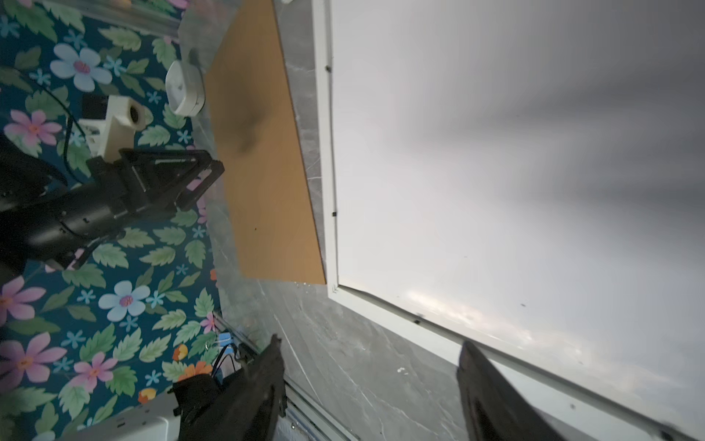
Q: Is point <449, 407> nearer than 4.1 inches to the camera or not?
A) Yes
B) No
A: B
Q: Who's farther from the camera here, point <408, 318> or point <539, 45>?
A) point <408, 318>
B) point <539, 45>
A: A
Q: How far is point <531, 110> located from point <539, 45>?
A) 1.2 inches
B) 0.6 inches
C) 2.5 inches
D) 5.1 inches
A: A
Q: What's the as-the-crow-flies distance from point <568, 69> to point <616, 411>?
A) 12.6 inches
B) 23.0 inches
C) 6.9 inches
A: C
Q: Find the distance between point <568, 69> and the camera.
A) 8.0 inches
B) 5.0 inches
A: B
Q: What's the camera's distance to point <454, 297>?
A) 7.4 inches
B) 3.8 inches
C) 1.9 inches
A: A
